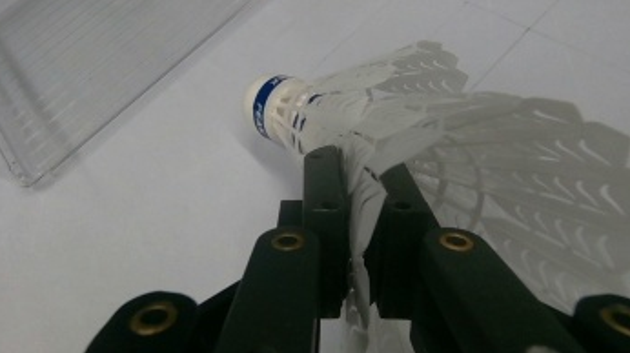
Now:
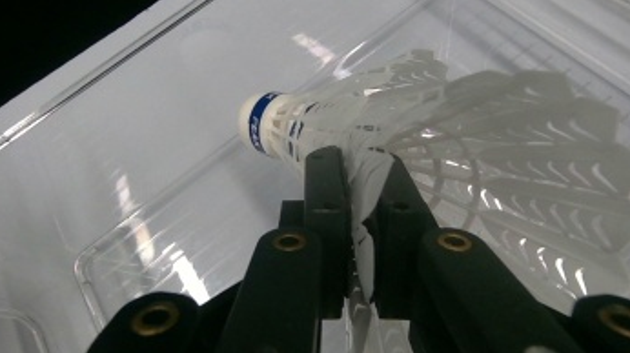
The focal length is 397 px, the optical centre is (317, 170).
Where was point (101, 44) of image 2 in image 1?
out of view
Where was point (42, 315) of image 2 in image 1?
out of view
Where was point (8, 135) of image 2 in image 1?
out of view
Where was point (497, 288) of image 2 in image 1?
on the gripper
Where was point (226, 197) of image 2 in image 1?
out of view
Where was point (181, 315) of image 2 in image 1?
on the gripper
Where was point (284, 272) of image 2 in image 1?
on the gripper
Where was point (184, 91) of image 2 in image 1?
out of view
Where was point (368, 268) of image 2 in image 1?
moved
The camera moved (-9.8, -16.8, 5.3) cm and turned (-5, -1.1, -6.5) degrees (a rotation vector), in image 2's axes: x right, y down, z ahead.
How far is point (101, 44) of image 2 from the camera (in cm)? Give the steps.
Same point in image 1: out of view, so can't triangulate
Depth ≈ 25.9 cm
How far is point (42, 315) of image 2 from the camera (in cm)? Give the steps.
Same point in image 1: out of view, so can't triangulate
Depth ≈ 19.0 cm
